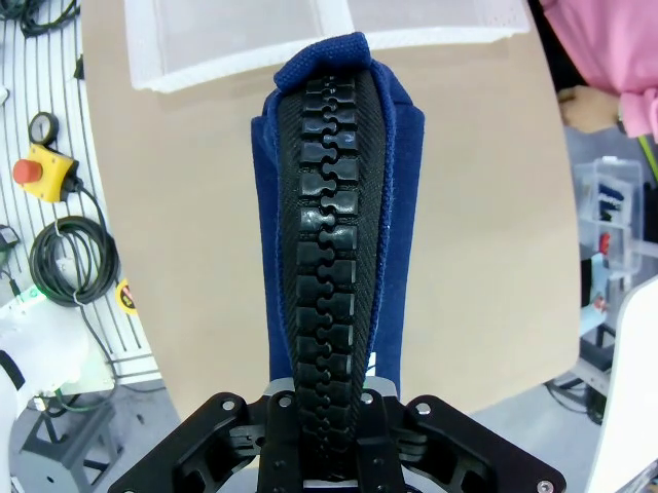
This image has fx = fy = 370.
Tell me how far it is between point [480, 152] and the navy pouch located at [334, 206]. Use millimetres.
approximately 404 millimetres
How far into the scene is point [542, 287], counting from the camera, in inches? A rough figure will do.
approximately 18 inches
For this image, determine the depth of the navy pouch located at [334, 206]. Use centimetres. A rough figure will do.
approximately 8 centimetres
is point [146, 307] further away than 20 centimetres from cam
yes
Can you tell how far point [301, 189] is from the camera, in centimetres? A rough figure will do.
approximately 8 centimetres
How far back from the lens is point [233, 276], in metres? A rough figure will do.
approximately 0.42 metres
